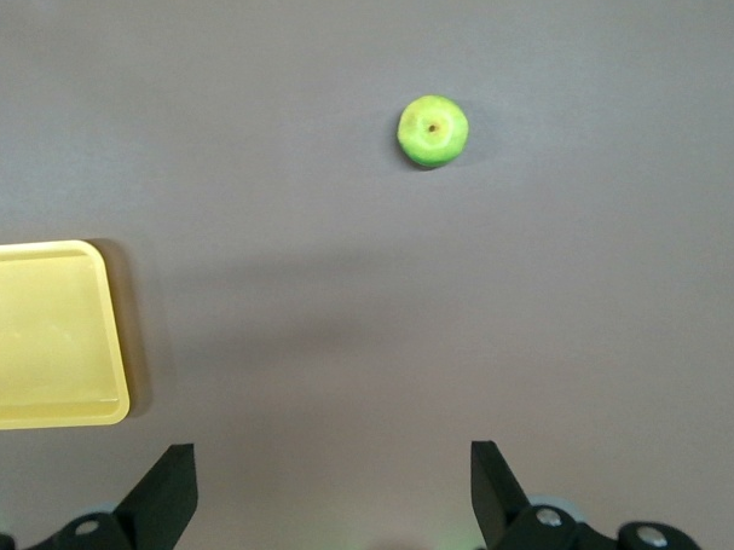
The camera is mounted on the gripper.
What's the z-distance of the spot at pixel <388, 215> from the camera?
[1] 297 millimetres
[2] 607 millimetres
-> 2
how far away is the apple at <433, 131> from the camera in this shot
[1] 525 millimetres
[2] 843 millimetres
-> 1
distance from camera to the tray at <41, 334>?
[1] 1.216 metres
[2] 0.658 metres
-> 2
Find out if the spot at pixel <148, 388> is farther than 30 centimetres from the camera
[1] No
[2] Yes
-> 2
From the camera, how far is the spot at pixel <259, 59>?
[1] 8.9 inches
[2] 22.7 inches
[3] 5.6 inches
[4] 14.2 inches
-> 2
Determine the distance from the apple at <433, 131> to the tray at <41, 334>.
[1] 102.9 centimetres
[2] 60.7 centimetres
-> 2
